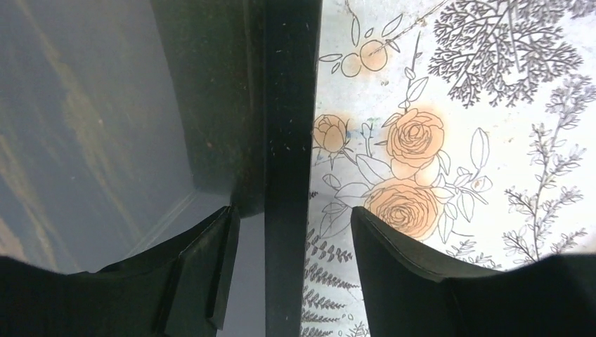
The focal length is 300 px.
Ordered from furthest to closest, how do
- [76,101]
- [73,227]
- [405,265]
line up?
[73,227]
[76,101]
[405,265]

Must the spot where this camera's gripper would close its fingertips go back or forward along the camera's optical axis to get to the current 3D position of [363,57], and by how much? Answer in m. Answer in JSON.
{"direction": "back", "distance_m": 0.021}

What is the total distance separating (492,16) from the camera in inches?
4.65

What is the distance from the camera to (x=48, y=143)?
0.505 feet

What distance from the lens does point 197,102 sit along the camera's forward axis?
142mm

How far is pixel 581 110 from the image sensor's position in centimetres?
12.9

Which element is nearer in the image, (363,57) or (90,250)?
(363,57)

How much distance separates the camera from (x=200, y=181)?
15.7 centimetres

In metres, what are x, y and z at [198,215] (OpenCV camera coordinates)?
(-0.056, 0.024, 0.166)

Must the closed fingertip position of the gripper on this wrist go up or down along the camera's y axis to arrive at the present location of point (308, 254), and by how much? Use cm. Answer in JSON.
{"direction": "down", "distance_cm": 2.9}

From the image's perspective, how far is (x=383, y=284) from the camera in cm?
9.1

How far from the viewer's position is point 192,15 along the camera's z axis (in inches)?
5.01

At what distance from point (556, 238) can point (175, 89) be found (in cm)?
20.5

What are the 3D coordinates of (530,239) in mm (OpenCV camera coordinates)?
(121, 35, 157)

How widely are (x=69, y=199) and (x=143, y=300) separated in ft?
0.485

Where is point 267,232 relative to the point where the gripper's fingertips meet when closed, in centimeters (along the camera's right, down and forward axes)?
(-1.5, 1.3, 1.0)

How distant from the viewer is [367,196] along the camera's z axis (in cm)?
15.5

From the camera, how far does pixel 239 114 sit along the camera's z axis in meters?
0.143

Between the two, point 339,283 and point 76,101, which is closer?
point 76,101

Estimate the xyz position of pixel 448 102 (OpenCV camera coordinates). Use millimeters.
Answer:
(66, -31, 133)

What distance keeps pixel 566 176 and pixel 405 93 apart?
0.088 m

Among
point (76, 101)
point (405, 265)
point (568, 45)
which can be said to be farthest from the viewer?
point (76, 101)

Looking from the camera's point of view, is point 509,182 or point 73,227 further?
point 73,227

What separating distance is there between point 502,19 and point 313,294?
16.8cm

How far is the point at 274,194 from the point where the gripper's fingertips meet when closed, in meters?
0.013

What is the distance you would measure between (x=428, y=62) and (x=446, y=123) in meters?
0.029
